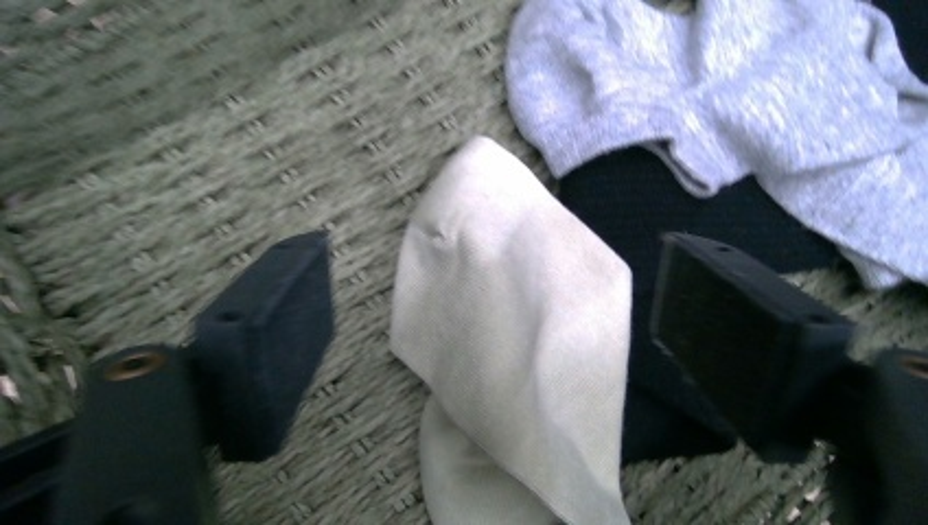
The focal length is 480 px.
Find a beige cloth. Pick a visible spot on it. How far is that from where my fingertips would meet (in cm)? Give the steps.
Where the fingertips would meet: at (506, 271), depth ≈ 11.2 cm
Beige cloth: at (513, 292), depth ≈ 13.0 cm
Forward = object depth - fingertip depth = 13.0 - 11.2 = 1.8 cm
Right of the fingertips ≈ 0.4 cm
Down from the fingertips ≈ 0.6 cm
Total distance = √(forward² + right² + down²) = √(1.8² + 0.4² + 0.6²) = 1.9 cm
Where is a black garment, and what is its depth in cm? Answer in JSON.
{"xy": [622, 193], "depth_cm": 15.3}
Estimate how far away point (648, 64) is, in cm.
15.4
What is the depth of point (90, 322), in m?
0.144
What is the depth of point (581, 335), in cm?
13.2
